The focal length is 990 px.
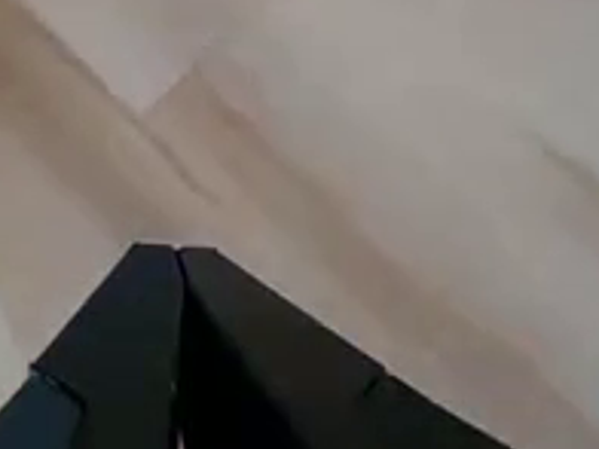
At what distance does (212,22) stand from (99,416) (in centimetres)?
13.4

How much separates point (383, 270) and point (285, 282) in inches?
0.62

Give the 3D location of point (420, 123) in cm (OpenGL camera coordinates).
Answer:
(1.9, 1.7, -17.0)

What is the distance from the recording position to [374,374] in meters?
0.079

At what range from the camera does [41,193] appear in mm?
184

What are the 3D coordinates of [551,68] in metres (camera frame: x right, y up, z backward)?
(0.039, 0.025, -0.168)

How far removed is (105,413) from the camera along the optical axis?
2.64 inches

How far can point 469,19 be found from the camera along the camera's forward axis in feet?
0.576

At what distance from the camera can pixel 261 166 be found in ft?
0.573

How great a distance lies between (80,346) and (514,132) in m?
0.104

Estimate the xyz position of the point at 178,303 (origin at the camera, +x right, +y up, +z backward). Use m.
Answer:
(-0.011, -0.007, -0.088)

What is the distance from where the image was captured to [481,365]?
153 mm

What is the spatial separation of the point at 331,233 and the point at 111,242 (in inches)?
1.55

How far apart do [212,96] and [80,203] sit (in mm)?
32

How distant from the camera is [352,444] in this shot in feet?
0.222

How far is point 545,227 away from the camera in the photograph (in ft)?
0.520

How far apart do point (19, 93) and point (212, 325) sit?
0.411 feet

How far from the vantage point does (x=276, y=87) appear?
18.0 centimetres
